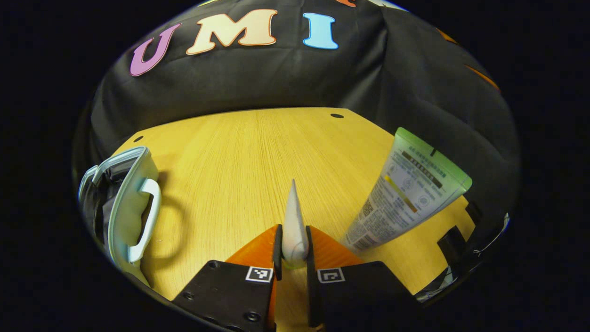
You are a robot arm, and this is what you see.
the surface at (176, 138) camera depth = 0.356 meters
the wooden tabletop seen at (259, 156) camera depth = 0.291 meters
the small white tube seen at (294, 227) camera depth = 0.102 meters
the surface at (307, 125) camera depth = 0.431 meters
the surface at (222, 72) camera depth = 0.412 meters
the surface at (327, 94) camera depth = 0.593 meters
